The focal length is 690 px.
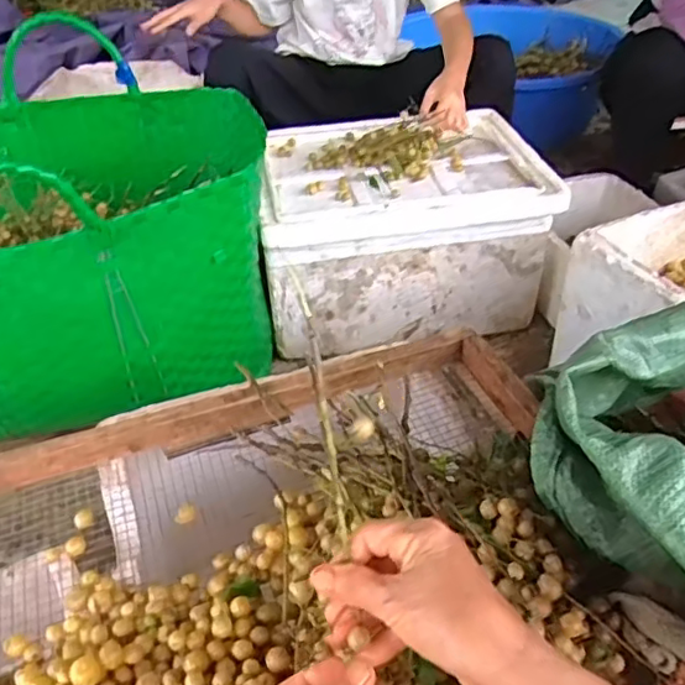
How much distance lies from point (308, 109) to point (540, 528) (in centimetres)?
115.6

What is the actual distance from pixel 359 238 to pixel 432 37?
74.1 centimetres

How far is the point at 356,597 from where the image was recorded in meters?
0.378

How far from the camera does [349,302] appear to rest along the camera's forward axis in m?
1.165

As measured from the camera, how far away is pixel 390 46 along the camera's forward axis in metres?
1.440

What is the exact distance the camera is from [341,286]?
1.153 m

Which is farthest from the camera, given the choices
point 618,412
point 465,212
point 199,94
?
point 199,94

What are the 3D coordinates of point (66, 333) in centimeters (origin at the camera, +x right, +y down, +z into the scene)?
(-35.8, -1.2, 89.8)

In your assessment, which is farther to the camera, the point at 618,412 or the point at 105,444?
the point at 618,412

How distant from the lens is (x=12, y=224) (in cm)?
102.7

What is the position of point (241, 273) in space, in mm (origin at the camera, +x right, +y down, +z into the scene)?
(-146, -99, 1006)

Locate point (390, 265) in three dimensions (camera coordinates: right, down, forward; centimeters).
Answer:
(7.8, -12.7, 113.8)

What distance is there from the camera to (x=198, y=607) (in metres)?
0.537

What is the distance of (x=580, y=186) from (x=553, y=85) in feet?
1.266

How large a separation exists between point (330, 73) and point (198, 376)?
2.566 feet

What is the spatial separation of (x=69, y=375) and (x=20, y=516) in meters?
0.200

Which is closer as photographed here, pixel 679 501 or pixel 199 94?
pixel 679 501

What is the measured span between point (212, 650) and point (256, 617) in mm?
42

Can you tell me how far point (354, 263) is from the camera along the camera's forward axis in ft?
3.714

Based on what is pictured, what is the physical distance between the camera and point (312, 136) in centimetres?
124.5

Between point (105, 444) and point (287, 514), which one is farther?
point (105, 444)

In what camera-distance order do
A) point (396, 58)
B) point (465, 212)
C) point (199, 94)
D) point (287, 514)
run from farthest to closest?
1. point (396, 58)
2. point (199, 94)
3. point (465, 212)
4. point (287, 514)

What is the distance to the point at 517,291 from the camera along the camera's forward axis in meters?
1.220
